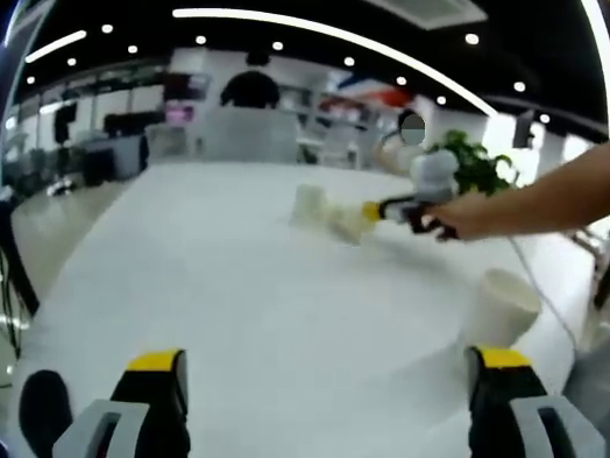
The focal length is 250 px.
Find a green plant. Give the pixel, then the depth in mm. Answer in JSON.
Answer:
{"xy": [473, 166], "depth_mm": 634}

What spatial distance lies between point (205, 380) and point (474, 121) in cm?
693.5

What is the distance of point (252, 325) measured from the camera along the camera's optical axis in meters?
0.236

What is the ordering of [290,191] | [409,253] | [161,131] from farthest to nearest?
1. [161,131]
2. [290,191]
3. [409,253]

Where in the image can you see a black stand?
[19,275]

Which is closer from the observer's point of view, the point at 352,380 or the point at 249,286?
the point at 352,380

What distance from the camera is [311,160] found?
115.53 inches

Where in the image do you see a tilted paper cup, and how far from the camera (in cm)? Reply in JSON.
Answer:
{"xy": [348, 227], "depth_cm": 45.3}

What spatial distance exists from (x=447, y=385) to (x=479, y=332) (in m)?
0.061

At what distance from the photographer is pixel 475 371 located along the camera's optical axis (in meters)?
0.078

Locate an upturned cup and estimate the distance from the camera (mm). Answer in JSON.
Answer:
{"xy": [307, 202], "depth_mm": 470}

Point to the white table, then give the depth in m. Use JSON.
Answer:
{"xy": [213, 298], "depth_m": 0.262}

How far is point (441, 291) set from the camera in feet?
1.080

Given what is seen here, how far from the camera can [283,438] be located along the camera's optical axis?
0.130m

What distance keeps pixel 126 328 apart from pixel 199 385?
0.107 m

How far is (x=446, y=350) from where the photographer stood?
22.1cm

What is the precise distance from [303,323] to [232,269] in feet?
0.419

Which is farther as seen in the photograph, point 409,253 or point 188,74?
point 188,74

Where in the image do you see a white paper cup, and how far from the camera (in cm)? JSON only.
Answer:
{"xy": [502, 304], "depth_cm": 14.9}

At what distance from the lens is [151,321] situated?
0.693 feet

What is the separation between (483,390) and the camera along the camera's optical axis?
0.062m

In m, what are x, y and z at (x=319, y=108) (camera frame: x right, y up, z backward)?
(0.283, 2.621, -4.981)

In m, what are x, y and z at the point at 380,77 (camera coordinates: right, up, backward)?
(1.731, 3.696, -5.012)
